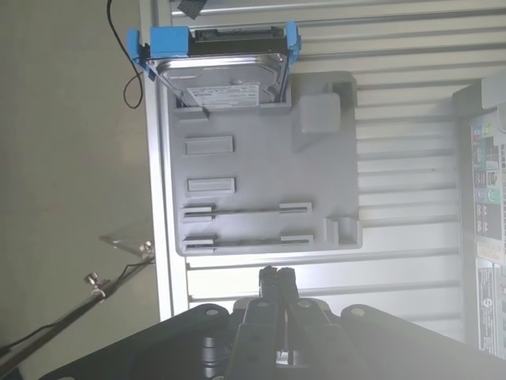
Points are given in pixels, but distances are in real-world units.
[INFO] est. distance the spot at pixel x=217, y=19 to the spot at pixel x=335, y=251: 31.0cm
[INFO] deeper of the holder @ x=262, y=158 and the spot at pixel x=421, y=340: the holder @ x=262, y=158
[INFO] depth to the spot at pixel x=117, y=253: 124.5cm
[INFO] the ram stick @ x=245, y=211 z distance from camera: 36.1cm
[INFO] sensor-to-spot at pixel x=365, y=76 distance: 36.5cm
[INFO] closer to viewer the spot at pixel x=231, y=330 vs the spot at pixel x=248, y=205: the spot at pixel x=231, y=330
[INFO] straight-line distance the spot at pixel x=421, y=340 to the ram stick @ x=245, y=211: 28.2cm
